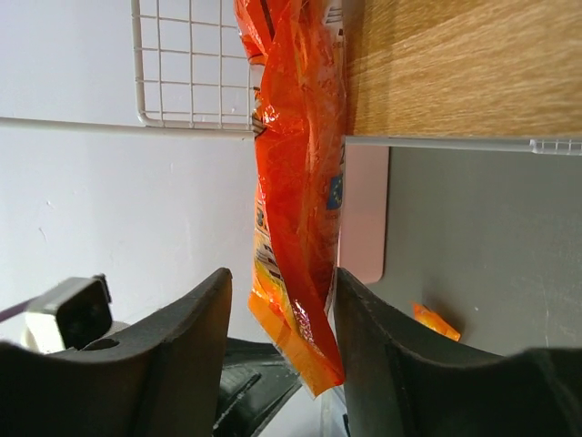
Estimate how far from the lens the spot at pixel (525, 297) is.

approx. 13 in

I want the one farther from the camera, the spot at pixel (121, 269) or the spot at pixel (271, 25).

the spot at pixel (121, 269)

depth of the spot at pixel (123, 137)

approx. 24 in

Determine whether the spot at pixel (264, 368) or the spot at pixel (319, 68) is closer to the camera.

the spot at pixel (319, 68)

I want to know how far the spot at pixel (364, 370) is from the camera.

approx. 3 in

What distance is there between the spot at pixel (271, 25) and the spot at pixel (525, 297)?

approx. 13 in

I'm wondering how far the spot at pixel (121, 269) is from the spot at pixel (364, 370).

approx. 25 in

